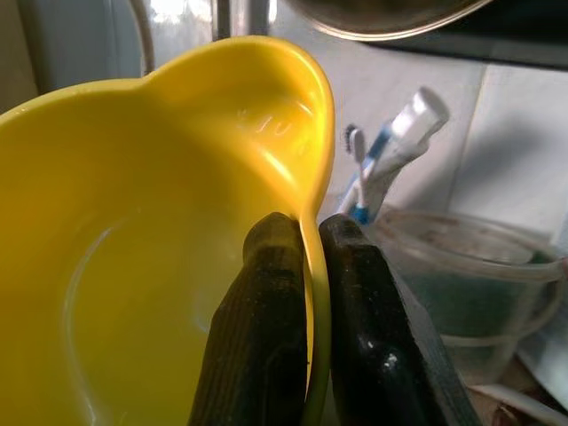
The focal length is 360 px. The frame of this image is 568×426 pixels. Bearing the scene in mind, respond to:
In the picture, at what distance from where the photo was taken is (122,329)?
128 millimetres

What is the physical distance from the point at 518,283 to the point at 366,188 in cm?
11.2

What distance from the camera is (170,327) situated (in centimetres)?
12.6

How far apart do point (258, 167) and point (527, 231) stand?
10.71 inches

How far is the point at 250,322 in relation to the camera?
0.184 ft

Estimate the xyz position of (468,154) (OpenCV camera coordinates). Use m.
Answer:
(0.152, -0.044, 0.299)

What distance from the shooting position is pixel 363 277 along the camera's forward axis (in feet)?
0.214

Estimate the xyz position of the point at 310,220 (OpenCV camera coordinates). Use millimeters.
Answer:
(5, 3, 80)

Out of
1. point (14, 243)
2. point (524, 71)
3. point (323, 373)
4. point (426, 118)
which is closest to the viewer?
point (323, 373)

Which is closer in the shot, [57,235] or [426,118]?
[57,235]

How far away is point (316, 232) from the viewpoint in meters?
0.078

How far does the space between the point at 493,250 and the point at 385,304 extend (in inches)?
9.11

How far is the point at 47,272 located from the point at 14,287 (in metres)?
0.010

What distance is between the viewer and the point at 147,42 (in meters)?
0.388

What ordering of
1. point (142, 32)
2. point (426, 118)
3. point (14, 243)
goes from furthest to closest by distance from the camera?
point (142, 32) → point (426, 118) → point (14, 243)

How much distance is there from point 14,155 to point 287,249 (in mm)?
86

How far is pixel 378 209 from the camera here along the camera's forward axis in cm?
28.9

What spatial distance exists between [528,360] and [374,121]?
21.9cm

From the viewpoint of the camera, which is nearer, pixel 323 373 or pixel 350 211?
pixel 323 373

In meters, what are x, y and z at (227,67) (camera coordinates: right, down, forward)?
(-0.016, -0.039, 0.099)

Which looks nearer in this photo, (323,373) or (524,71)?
(323,373)

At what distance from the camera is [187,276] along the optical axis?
0.424ft

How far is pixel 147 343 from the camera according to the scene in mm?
126
